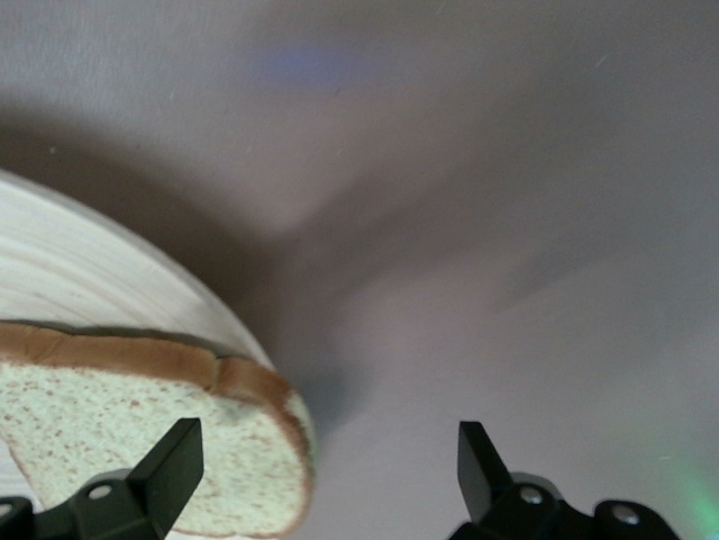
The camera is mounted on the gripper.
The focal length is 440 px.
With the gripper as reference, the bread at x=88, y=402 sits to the left.
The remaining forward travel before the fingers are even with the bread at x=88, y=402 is 0.3in.
